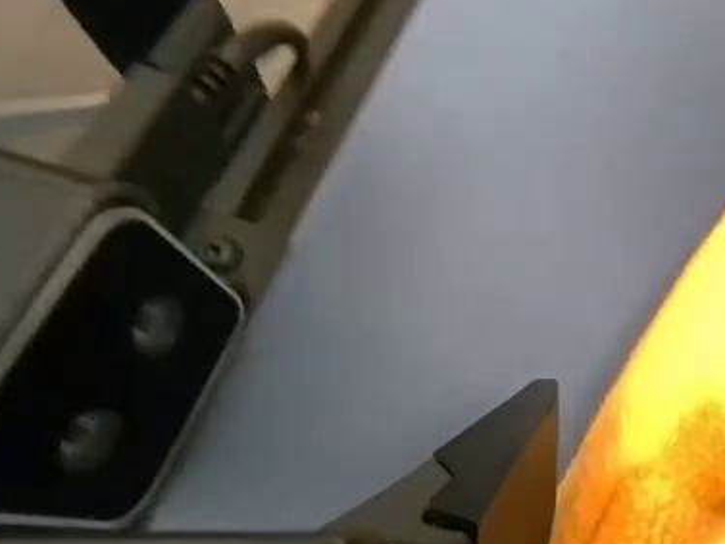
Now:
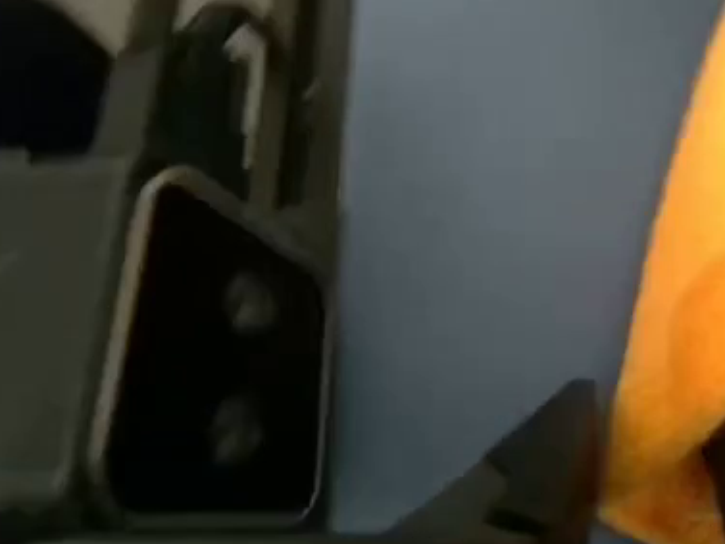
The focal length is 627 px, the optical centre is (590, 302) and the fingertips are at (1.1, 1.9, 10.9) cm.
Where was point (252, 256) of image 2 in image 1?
[179, 279]
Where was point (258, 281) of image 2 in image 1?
[175, 304]
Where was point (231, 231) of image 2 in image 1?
[173, 258]
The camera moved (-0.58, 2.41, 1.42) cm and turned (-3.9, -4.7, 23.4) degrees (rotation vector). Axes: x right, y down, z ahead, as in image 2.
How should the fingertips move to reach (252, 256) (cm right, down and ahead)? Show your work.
In image 1: (179, 279)
Lens distortion: small
Without the rotation = (179, 279) rotated by (3.9, 4.7, -23.4) degrees = (264, 386)
Disparity in y = 386 - 256 = 130 px
Pixels from centre = 386 - 302 = 84 px
Depth = (focal length · move down - pixels from centre · move ahead) / disparity = (627 · 2.41 - 84 · 1.42) / 130 = (1511.07 - 119.28) / 130 = 1391.79 / 130 = 10.7 cm
Right of the camera = (x - centre x) · depth / focal length = (252 - 590) · 10.7 / 627 = -5.8 cm
Down from the camera = (y - centre y) · depth / focal length = (256 - 302) · 10.7 / 627 = -0.8 cm
From the fingertips = (right, down, depth) - fingertips = (-5.8, -0.8, 10.7) - (1.1, 1.9, 10.9) = (-6.9, -2.7, -0.2) cm
Between the fingers? no
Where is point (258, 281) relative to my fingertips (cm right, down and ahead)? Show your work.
In image 1: (175, 304)
Lens distortion: small
Without the rotation = (175, 304) rotated by (3.9, 4.7, -23.4) degrees = (271, 409)
Disparity in y = 409 - 281 = 128 px
Pixels from centre = 409 - 302 = 107 px
Depth = (focal length · move down - pixels from centre · move ahead) / disparity = (627 · 2.41 - 107 · 1.42) / 128 = (1511.07 - 151.94) / 128 = 1359.13 / 128 = 10.6 cm
Right of the camera = (x - centre x) · depth / focal length = (258 - 590) · 10.6 / 627 = -5.6 cm
Down from the camera = (y - centre y) · depth / focal length = (281 - 302) · 10.6 / 627 = -0.4 cm
From the fingertips = (right, down, depth) - fingertips = (-5.6, -0.4, 10.6) - (1.1, 1.9, 10.9) = (-6.7, -2.3, -0.3) cm
Between the fingers? no
